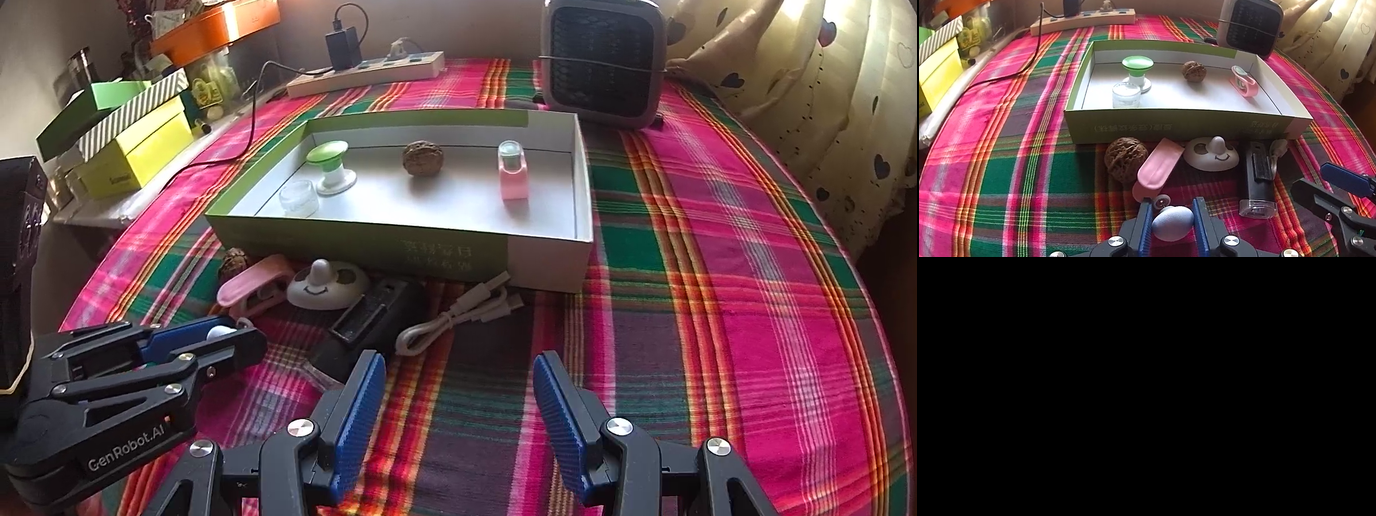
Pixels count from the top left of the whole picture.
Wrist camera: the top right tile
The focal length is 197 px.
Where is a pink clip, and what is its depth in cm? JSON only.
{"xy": [1159, 168], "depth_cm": 12.3}
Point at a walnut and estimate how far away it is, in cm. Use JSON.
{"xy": [1126, 158], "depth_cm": 12.1}
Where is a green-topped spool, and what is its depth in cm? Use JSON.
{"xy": [1137, 72], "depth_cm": 18.6}
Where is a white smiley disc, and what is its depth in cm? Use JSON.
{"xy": [1212, 155], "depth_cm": 13.9}
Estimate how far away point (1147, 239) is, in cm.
8.9
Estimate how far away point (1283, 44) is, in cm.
52.9
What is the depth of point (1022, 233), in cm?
9.9
